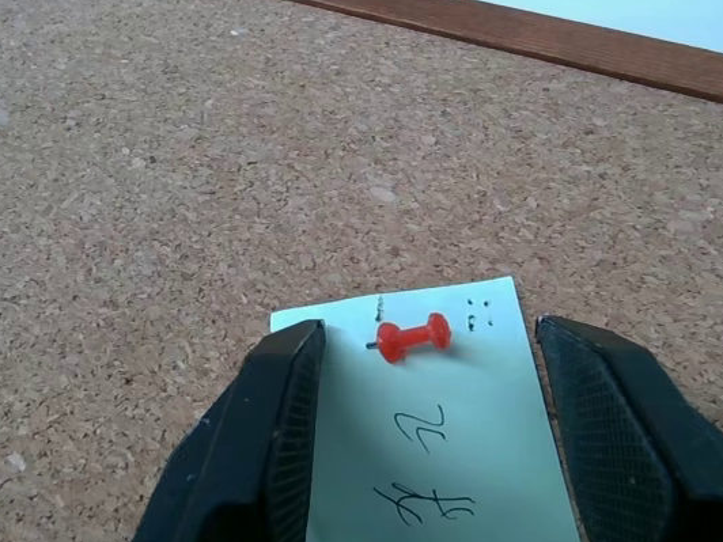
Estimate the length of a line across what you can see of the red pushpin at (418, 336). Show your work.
True size ≈ 1.5 cm
Opposite edges: (375, 345), (450, 331)
Apparent size = sqrt((450 - 375)^2 + (345 - 331)^2) = 76 px
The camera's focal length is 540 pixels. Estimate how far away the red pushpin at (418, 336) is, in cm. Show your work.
Depth = focal length * true size / apparent size = 540 * 1.5 / 76 = 10.7 cm
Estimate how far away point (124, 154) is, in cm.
14.3
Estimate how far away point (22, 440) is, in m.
0.103
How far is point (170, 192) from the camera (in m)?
0.134
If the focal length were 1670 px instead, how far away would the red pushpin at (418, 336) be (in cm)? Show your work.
Depth = focal length * true size / apparent size = 1670 * 1.5 / 76 = 33.0 cm
